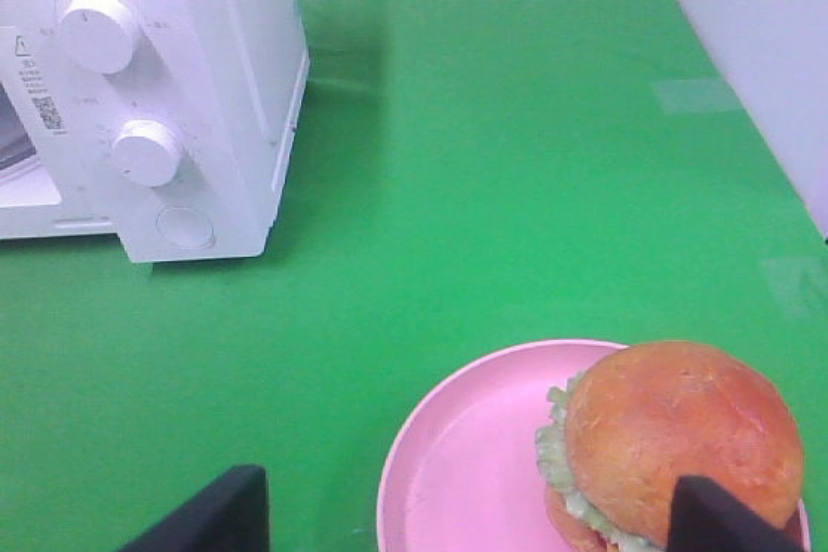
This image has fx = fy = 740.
### Would the hand remain short of the burger near (677, 453) following a 100 mm forward move along its axis? Reply YES or NO.
YES

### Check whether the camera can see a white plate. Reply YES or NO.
NO

### Do you have the pink plate in sight? Reply YES or NO.
YES

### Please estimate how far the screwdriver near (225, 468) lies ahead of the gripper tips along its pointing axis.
I can't tell, because I don't see any screwdriver.

